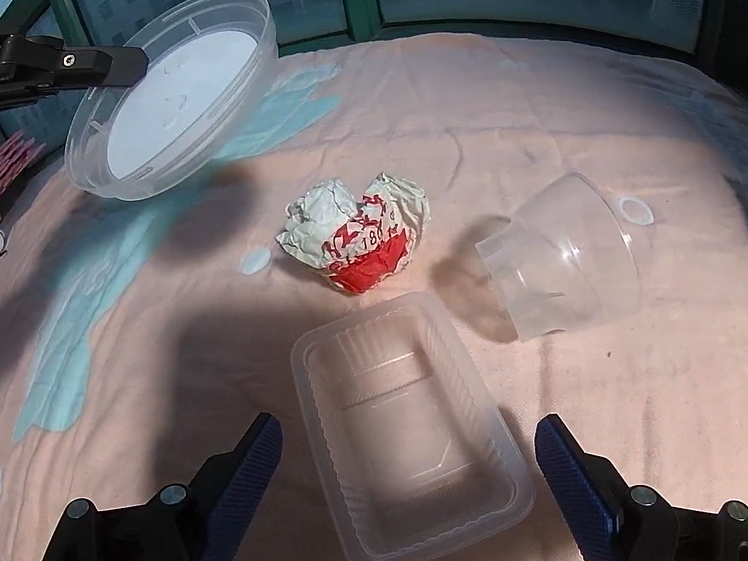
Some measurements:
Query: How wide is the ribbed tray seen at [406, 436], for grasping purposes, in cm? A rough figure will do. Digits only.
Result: 7
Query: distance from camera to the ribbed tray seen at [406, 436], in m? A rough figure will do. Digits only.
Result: 0.13
